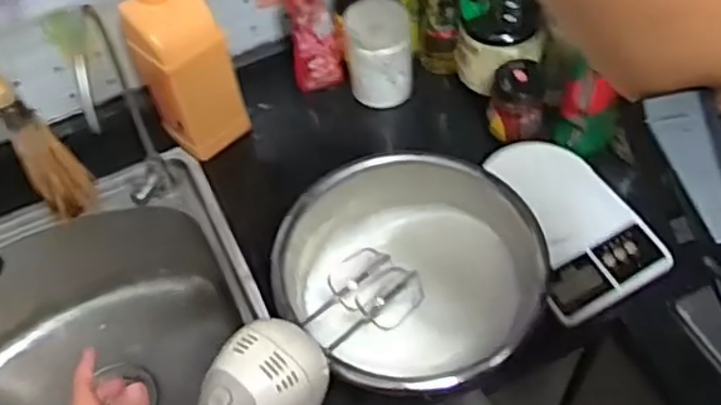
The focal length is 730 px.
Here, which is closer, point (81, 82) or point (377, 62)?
point (81, 82)

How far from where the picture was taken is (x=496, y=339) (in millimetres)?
757

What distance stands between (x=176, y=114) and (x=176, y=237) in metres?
0.209

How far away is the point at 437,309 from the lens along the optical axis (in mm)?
790

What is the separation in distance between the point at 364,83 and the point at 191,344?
17.64 inches

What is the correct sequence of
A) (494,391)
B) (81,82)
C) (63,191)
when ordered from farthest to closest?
(494,391)
(63,191)
(81,82)

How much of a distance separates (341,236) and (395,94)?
23.8 cm

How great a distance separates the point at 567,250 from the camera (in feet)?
2.628

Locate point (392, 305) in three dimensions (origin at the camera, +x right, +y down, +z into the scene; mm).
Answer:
(32, 102, 721)

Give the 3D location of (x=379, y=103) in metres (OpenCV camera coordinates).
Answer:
(0.026, -0.135, 0.996)

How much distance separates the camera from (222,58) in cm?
86.0

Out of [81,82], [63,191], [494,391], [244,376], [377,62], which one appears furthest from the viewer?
[494,391]

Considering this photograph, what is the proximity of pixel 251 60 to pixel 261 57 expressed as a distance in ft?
0.048

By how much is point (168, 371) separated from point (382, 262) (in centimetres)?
44.9

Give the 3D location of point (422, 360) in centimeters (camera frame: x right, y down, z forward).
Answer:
(6.6, 16.8, 77.1)

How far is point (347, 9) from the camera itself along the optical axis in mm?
944

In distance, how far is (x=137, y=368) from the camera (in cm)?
99.6

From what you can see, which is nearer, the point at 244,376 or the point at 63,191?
the point at 244,376

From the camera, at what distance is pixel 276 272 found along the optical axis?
743 millimetres

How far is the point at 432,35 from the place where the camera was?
0.976 meters

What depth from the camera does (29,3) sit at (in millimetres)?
842

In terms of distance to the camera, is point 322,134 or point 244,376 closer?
point 244,376

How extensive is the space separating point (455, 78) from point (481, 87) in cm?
5.9
